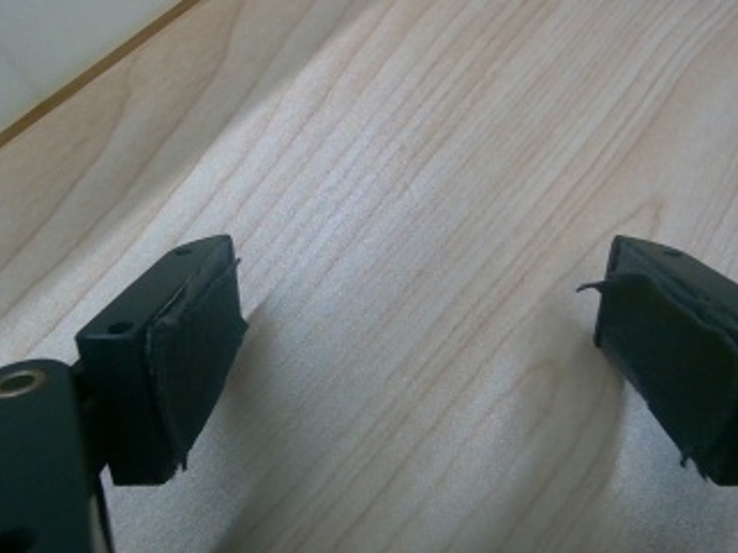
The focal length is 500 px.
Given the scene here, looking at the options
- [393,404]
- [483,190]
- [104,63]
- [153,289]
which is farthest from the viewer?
[104,63]

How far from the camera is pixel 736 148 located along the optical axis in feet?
0.399

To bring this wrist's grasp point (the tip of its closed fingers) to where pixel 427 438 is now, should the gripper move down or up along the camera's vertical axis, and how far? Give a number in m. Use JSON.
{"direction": "down", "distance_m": 0.029}

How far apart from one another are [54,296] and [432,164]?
89mm

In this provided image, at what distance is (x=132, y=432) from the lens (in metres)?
0.066

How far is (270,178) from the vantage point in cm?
12.1

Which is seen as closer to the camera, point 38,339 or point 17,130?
point 38,339

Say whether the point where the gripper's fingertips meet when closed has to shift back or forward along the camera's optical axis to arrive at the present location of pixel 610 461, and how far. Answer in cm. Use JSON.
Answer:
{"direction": "back", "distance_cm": 2.0}

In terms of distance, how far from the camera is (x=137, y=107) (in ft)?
0.430

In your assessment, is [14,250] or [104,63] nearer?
[14,250]

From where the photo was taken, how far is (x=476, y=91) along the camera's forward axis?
0.131m

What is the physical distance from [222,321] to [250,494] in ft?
0.106

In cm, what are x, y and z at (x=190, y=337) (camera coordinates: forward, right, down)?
(7.3, -2.6, 0.9)

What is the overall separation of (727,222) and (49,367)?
135 millimetres

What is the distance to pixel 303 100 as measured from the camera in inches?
5.15

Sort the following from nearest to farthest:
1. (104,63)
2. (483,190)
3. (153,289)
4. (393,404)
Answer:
1. (153,289)
2. (393,404)
3. (483,190)
4. (104,63)

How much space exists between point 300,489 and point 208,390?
1.07 inches

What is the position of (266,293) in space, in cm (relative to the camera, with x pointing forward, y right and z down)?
(10.8, -2.2, 0.4)

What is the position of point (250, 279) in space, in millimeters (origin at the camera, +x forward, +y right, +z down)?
(109, -26, 1)

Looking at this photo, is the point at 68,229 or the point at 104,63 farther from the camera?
the point at 104,63

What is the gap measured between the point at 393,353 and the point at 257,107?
0.074 m

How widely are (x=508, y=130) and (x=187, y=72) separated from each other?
0.285ft

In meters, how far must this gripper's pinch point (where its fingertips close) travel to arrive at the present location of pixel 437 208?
0.019

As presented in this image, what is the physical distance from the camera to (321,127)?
0.417ft

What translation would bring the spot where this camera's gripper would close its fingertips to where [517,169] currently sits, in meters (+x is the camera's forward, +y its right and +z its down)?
(0.009, 0.023, -0.028)

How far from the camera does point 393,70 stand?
135 mm

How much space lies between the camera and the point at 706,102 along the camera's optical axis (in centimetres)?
12.8
